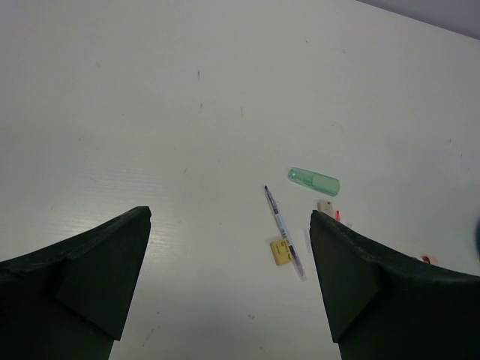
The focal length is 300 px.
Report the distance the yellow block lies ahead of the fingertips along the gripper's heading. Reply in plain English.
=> Still 0.103 metres.
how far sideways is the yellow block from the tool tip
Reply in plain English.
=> 0.061 metres right.
